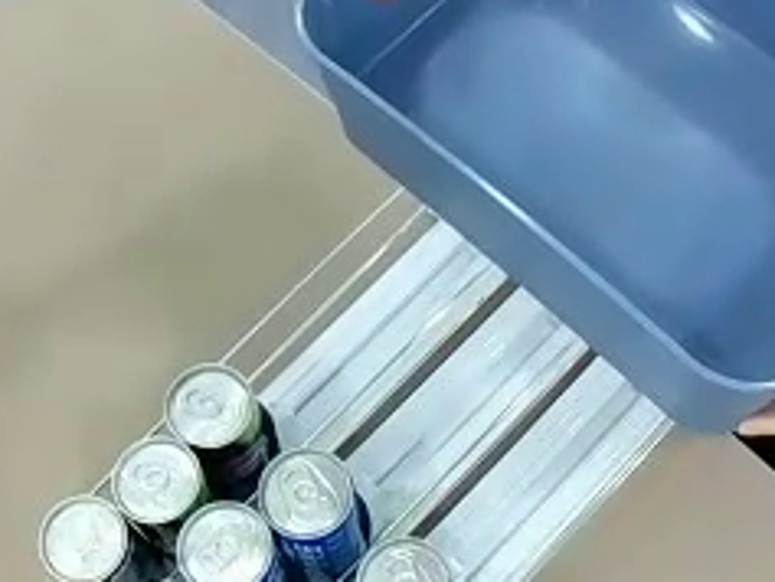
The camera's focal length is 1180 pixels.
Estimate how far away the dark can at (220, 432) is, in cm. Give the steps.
Physical size ≈ 4.5 cm
Opposite edges: (197, 449), (261, 405)
Apparent size = √((261 − 197)² + (449 − 405)²) = 78 px
Depth = focal length × physical size / apparent size = 1180 × 4.5 / 78 = 68.1 cm
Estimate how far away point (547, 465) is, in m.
0.75
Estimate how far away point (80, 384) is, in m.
0.83
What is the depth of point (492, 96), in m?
0.58
